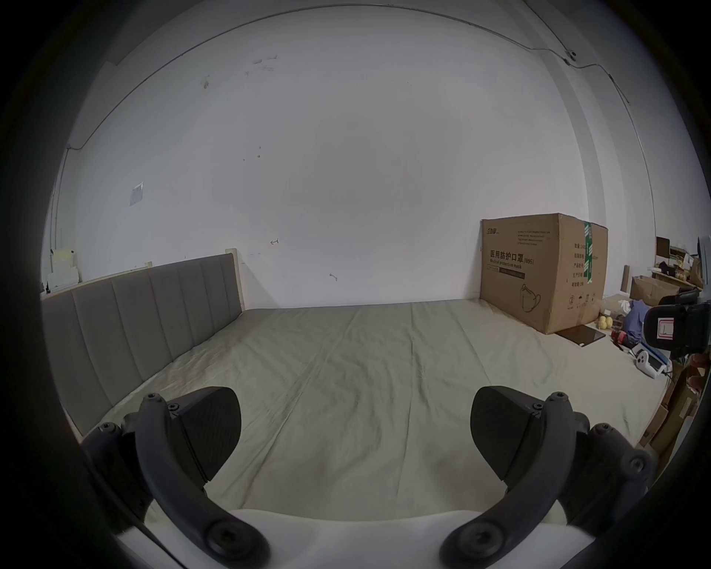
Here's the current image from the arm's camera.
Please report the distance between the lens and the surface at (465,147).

100.6 cm

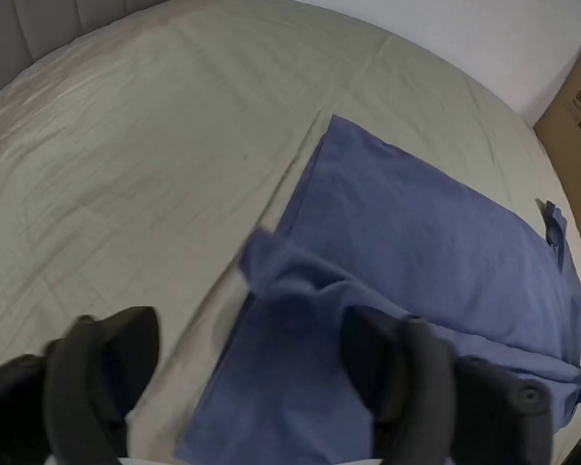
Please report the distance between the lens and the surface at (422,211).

21.1 cm

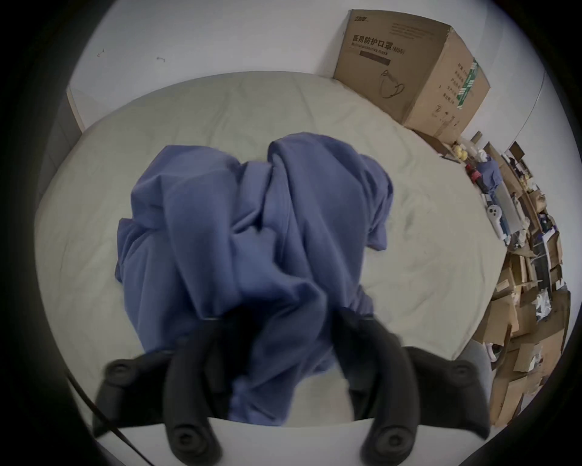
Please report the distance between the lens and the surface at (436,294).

17.8 cm

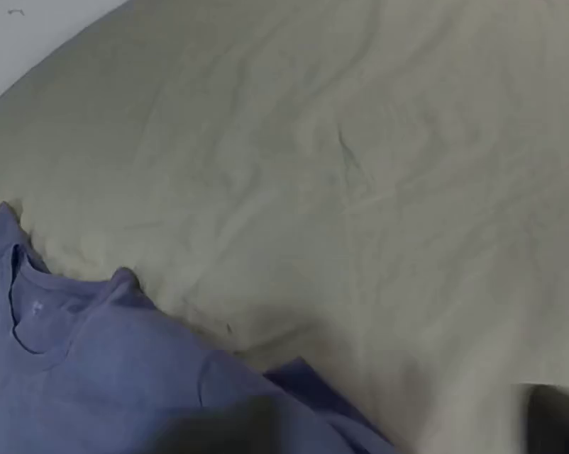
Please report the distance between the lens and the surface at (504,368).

18.1 cm

